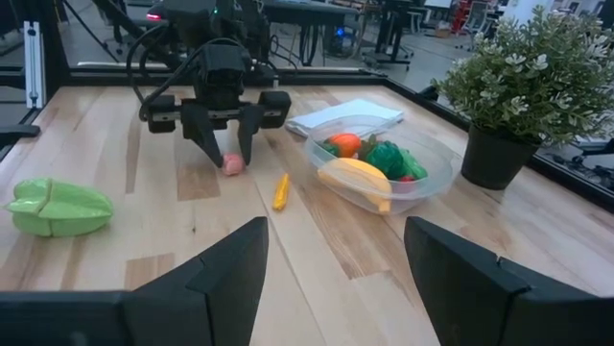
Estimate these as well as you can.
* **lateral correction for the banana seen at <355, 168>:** 4 centimetres to the right
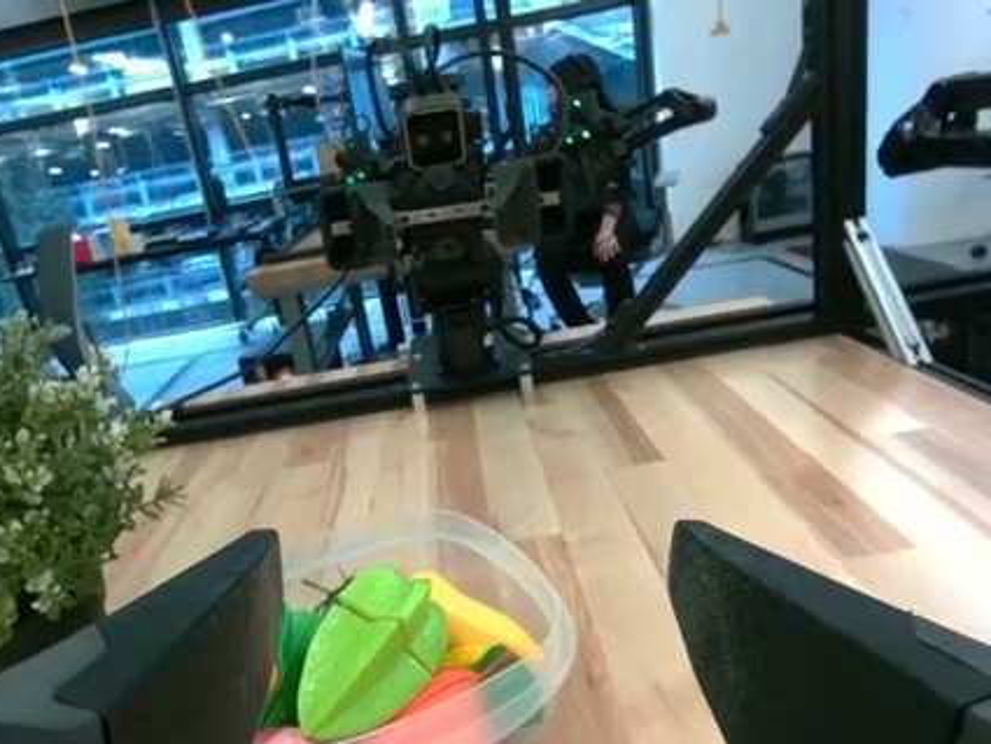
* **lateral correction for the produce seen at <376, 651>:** 2 centimetres to the left
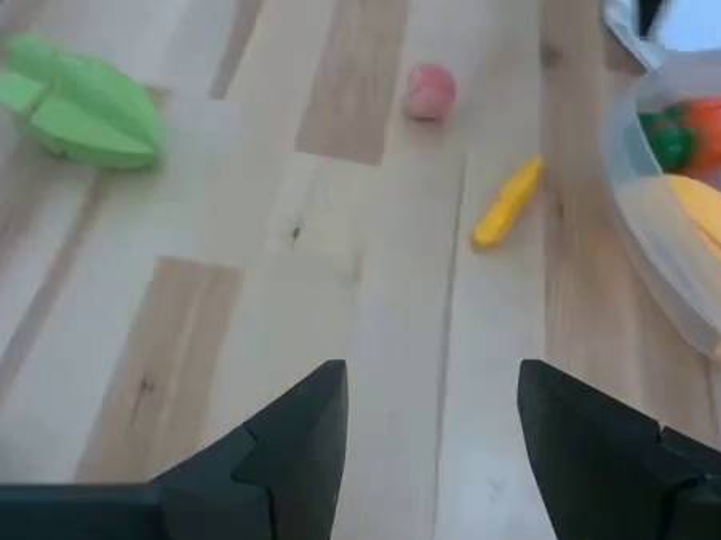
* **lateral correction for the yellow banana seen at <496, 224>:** 4 centimetres to the right
